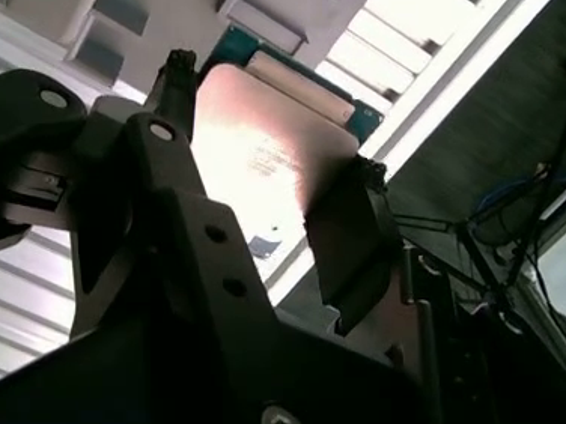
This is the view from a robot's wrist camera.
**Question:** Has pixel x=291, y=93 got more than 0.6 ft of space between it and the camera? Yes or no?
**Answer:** no

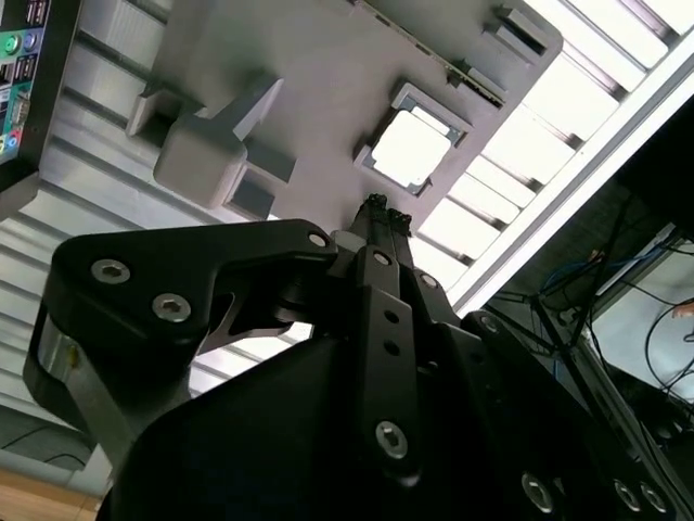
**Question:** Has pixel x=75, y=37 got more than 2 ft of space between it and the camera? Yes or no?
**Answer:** no

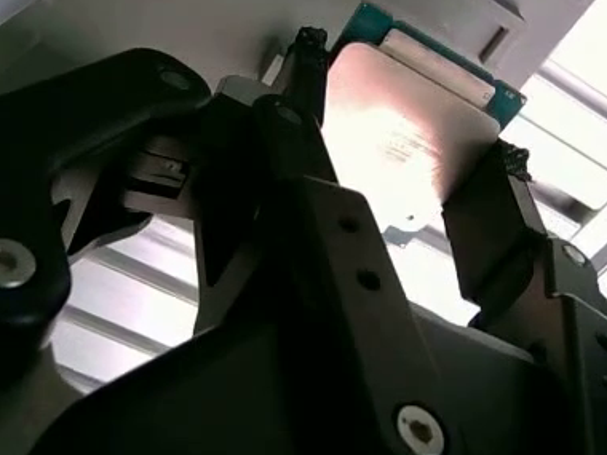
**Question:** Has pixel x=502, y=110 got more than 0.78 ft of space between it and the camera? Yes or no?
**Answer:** no

